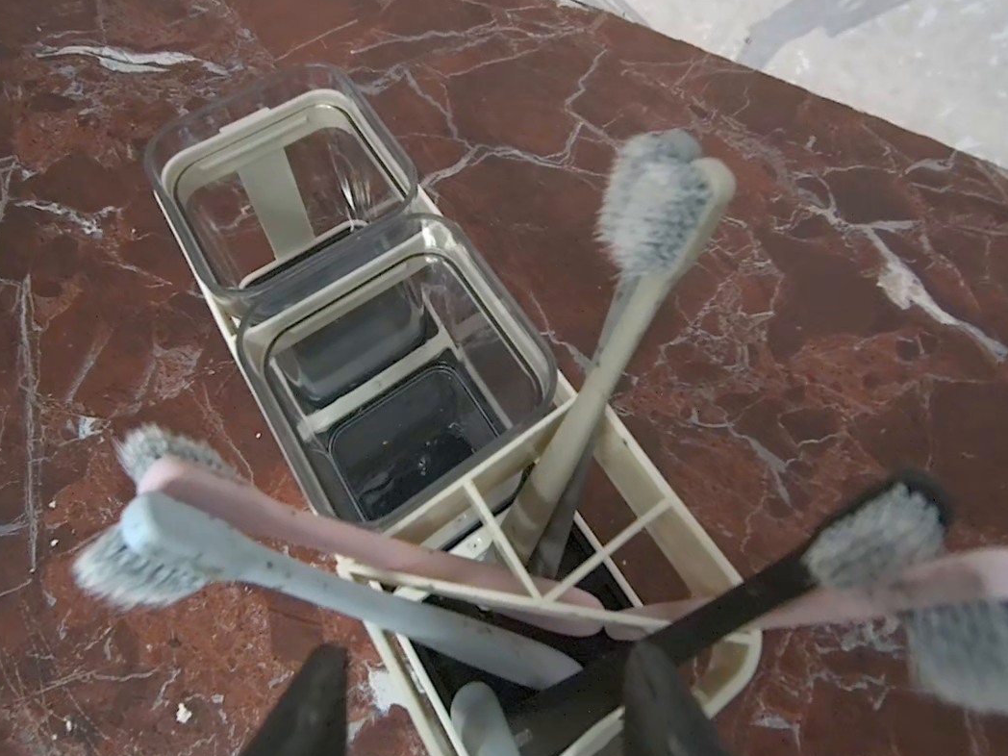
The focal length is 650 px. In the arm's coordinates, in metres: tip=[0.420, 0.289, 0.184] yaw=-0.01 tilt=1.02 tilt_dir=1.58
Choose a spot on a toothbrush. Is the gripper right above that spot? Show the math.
Toothbrush: at (171, 547)
Going straight down, the gripper lands at: (488, 694)
Offset right in the picture ~ -0.053 m
Offset up in the picture ~ 0.017 m
Picture right, in the arm's axes = (cos(yaw), sin(yaw)) = (cos(-0.01), sin(-0.01)) = (1.000, -0.010)
Picture up, in the arm's axes = (-sin(yaw), cos(yaw)) = (0.010, 1.000)
Move = offset right * picture right + offset up * picture up = -0.053 * (1.000, -0.010) + 0.017 * (0.010, 1.000) = (-0.053, 0.018) m
New position = tip + move = (0.420, 0.289) + (-0.053, 0.018) = (0.367, 0.307) m
Length of the move = sqrt((-0.053)**2 + 0.018**2) = 0.056 m
Lined up (within 0.02 m)? 0.056 >= 0.02, so no
